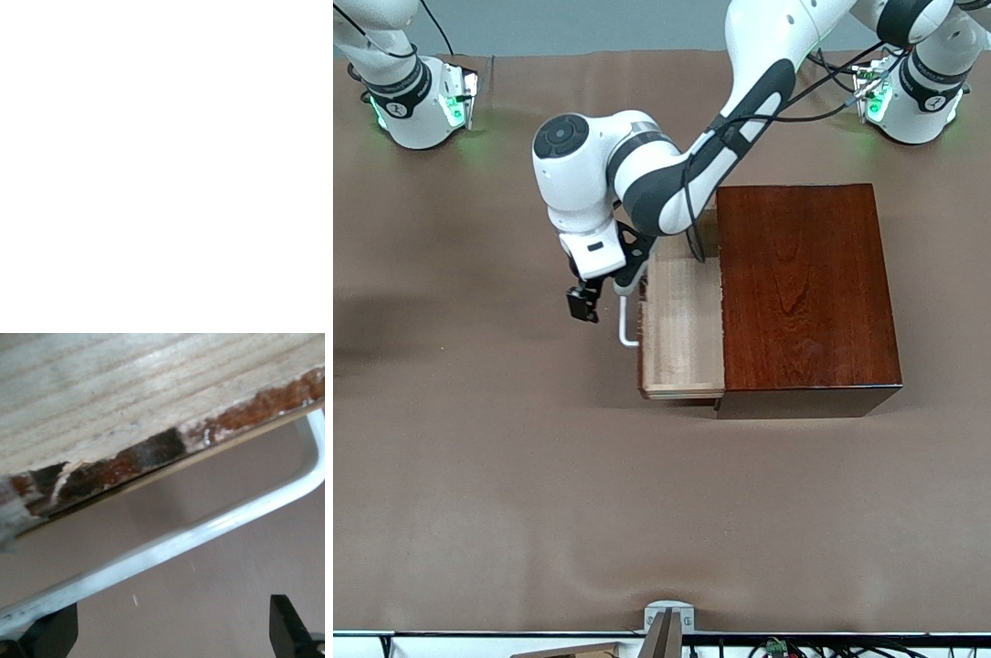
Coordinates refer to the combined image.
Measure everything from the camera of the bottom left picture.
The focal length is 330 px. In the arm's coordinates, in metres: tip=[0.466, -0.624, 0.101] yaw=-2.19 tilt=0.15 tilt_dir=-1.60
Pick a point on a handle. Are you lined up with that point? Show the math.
Handle: pixel (158, 549)
Going straight down, the gripper lands at: (166, 563)
Gap right in the image ≈ -0.007 m
Gap up in the image ≈ 0.039 m
Image right, in the arm's axes = (cos(yaw), sin(yaw)) = (cos(-2.19), sin(-2.19)) = (-0.580, -0.814)
Image up, in the arm's axes = (-sin(yaw), cos(yaw)) = (0.814, -0.580)
Move = gap right * image right + gap up * image up = -0.007 * (-0.580, -0.814) + 0.039 * (0.814, -0.580) = (0.036, -0.017) m
Goal = tip + move = (0.466, -0.624) + (0.036, -0.017) = (0.502, -0.641) m
Length of the move = sqrt(0.036^2 + (-0.017)^2) = 0.040 m
Lined up (within 0.02 m)? 0.040 >= 0.02, so no
